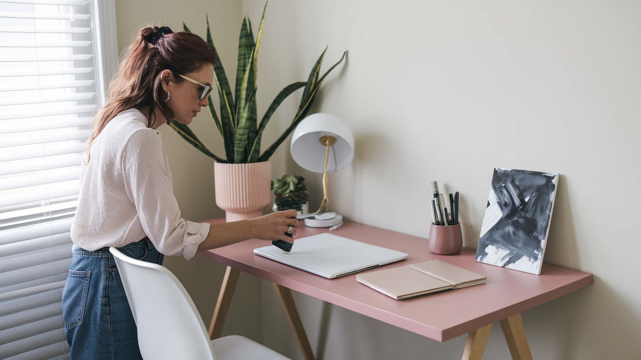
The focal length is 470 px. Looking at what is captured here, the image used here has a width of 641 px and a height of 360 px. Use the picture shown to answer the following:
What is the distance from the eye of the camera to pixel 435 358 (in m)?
1.60

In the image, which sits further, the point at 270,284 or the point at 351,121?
the point at 270,284

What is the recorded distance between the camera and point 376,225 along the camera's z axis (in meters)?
1.78

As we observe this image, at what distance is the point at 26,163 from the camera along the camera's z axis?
1.64m

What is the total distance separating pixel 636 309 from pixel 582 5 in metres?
0.77

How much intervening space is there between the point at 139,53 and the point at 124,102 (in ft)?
0.48

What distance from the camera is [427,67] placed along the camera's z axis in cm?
153

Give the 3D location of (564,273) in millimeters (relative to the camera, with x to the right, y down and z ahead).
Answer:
(642, 246, 1223)

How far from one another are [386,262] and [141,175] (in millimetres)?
689

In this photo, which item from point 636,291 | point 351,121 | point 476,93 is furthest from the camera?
point 351,121

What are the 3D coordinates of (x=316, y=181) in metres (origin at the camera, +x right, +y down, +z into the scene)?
(-0.02, 0.01, 2.02)

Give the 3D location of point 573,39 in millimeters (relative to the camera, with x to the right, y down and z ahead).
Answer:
(650, -360, 1193)

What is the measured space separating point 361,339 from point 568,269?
0.89m

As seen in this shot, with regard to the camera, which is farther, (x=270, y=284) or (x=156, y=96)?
(x=270, y=284)

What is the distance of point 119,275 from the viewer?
127cm

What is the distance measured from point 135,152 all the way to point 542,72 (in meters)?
1.08

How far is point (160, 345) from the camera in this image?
1.10m

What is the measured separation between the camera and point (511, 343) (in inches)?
46.0

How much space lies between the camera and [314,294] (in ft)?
3.78

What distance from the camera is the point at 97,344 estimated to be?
127 centimetres

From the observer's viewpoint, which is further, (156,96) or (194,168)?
(194,168)

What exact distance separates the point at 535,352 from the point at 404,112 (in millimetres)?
848

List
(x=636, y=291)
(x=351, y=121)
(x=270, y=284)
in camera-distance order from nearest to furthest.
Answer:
(x=636, y=291) → (x=351, y=121) → (x=270, y=284)
